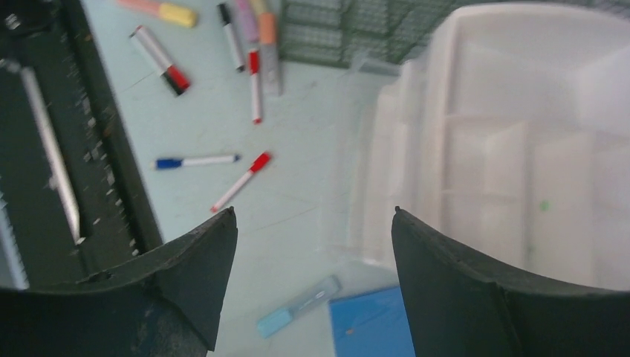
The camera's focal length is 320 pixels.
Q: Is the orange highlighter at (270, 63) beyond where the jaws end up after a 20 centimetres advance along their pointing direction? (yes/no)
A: yes
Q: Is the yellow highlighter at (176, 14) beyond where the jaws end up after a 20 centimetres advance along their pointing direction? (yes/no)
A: yes
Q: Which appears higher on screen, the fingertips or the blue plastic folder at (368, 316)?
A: the fingertips
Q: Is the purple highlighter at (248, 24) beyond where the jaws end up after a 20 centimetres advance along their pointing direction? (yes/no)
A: yes
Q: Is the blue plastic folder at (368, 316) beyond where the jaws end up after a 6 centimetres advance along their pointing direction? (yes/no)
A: no
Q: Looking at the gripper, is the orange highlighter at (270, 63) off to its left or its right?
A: left
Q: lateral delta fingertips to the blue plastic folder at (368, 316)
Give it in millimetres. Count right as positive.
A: +71
